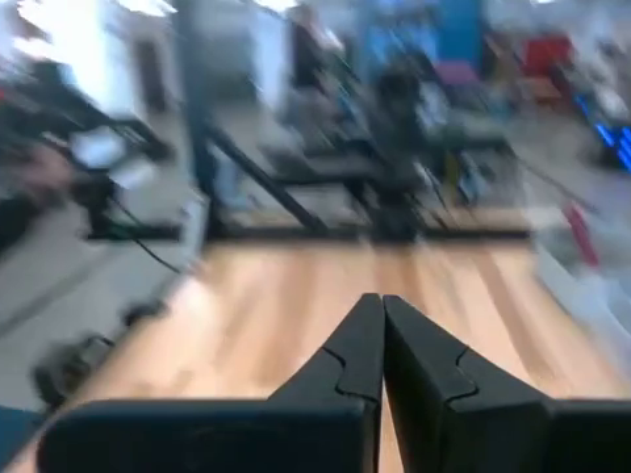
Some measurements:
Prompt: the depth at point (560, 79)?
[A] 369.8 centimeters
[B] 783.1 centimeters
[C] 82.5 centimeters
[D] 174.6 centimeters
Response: A

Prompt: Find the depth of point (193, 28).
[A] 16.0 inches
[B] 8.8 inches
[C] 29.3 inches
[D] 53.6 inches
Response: C

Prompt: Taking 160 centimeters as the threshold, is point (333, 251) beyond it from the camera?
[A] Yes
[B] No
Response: B

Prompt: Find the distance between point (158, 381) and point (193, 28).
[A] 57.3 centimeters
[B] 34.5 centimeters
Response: A

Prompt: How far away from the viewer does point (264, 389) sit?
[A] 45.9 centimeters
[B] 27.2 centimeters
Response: A

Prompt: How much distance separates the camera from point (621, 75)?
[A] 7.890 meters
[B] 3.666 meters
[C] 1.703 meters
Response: B

